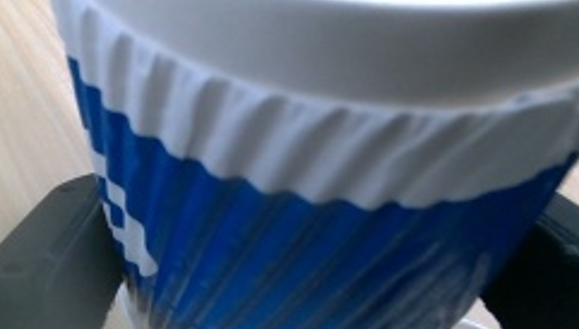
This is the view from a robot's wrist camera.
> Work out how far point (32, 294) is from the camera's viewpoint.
6.3 cm
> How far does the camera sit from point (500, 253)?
6.5 cm
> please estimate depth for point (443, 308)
6.8 cm
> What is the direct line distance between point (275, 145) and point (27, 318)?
4.3 cm
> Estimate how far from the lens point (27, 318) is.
6.3 cm
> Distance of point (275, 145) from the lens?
4.5 cm
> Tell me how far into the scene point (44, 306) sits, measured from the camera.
6.3 cm
